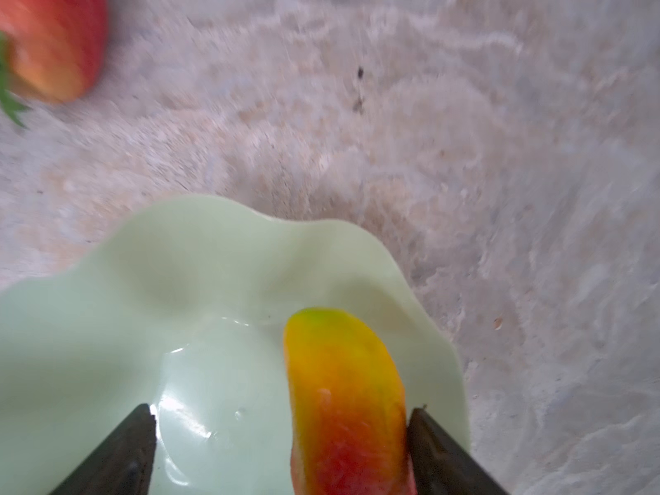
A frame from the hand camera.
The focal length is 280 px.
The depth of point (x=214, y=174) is 16 centimeters.
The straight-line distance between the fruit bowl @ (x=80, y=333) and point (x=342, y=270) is 12 centimeters.
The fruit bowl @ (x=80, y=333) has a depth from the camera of 11 centimeters.
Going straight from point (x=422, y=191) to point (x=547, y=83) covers 12 centimeters.
